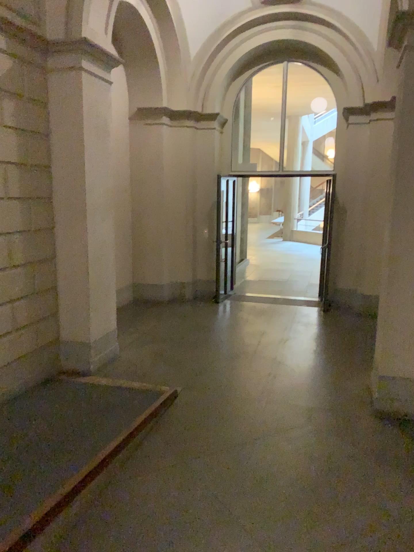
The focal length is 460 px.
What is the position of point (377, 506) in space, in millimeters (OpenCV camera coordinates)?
(990, 1357, 2680)

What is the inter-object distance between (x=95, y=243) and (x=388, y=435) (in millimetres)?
3043

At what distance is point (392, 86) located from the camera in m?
3.90

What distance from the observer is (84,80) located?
4.14 metres

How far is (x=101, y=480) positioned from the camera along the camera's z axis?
284cm

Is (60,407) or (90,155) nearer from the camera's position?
(60,407)

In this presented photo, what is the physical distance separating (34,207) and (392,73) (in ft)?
10.8

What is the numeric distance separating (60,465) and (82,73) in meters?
3.27

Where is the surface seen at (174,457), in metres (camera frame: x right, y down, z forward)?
(-0.23, 1.25, 3.14)

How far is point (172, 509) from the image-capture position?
2.64 metres

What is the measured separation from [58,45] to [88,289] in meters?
2.20

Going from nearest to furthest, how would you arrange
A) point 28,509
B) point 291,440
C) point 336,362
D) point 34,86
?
point 28,509 < point 291,440 < point 34,86 < point 336,362

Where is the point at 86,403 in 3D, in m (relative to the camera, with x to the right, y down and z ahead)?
(-1.00, 1.06, 3.77)

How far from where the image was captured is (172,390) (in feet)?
13.4

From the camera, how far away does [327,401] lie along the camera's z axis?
13.2 feet

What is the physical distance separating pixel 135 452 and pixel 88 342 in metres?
1.60

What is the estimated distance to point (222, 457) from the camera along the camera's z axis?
3160mm

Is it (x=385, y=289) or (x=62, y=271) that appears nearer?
(x=385, y=289)

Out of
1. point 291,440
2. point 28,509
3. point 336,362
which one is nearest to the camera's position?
point 28,509

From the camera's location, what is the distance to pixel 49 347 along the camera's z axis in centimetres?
442

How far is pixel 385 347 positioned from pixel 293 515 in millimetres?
1704

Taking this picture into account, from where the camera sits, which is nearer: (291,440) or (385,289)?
(291,440)

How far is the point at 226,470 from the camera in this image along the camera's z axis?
3.01 metres
